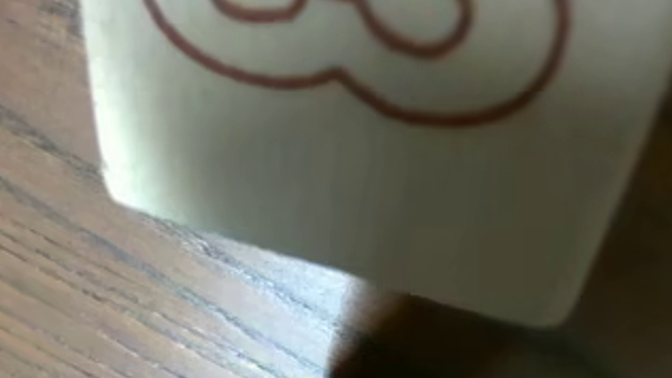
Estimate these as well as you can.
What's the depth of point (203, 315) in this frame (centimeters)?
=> 9.5 cm.
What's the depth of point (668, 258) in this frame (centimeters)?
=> 6.7 cm.
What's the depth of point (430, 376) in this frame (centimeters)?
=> 8.7 cm.
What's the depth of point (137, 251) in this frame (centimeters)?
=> 9.2 cm.
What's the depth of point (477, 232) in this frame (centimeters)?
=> 5.4 cm.
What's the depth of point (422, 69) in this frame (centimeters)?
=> 4.9 cm.
